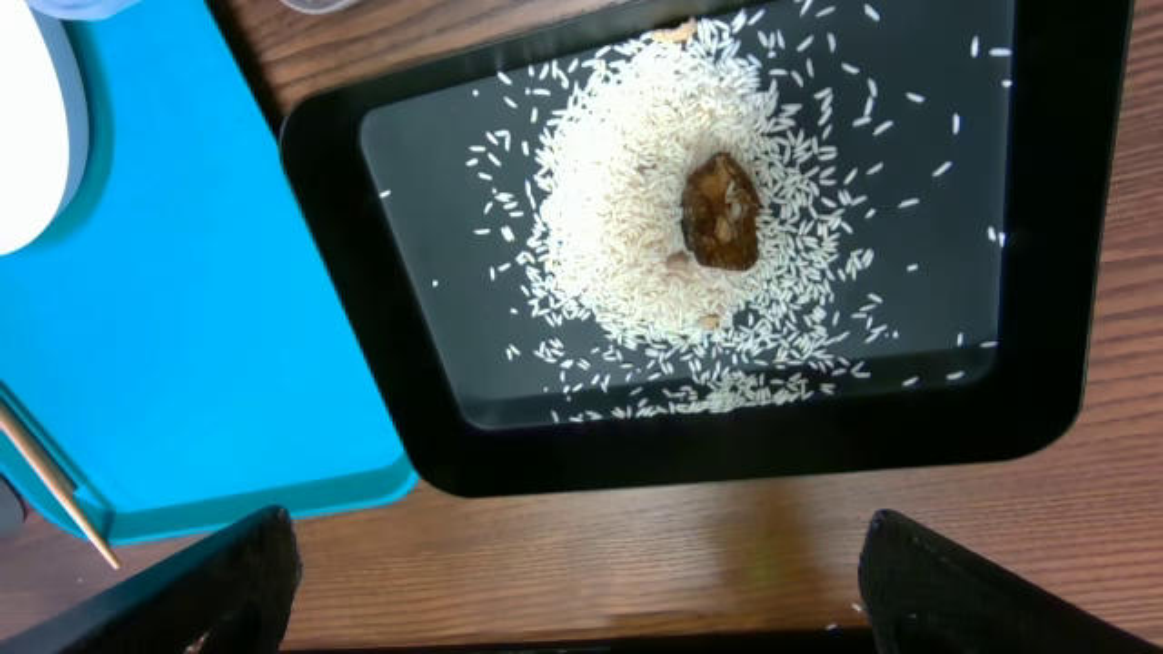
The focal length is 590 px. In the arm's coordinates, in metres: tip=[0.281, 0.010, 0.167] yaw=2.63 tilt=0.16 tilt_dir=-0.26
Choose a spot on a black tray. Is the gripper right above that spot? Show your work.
Black tray: at (1011, 293)
Spot straight below the gripper: (643, 226)
Gap right in the image ≈ 0.146 m
Gap up in the image ≈ -0.018 m
Image right, in the arm's axes = (cos(yaw), sin(yaw)) = (cos(2.63), sin(2.63)) = (-0.872, 0.490)
Image up, in the arm's axes = (-sin(yaw), cos(yaw)) = (-0.490, -0.872)
Move = gap right * image right + gap up * image up = 0.146 * (-0.872, 0.490) + (-0.018) * (-0.490, -0.872) = (-0.118, 0.087) m
Goal = tip + move = (0.281, 0.010) + (-0.118, 0.087) = (0.163, 0.097) m
Distance to move = sqrt((-0.118)^2 + 0.087^2) = 0.147 m
Lined up (within 0.02 m)? 0.147 >= 0.02, so no
